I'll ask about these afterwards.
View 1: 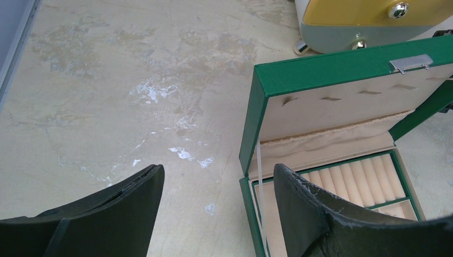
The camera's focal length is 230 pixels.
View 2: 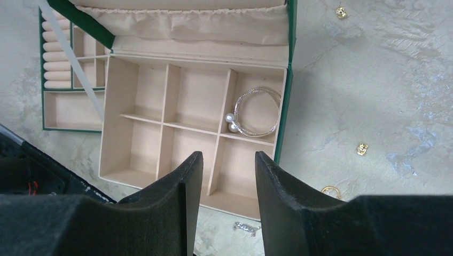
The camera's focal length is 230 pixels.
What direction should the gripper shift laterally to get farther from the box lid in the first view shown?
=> left
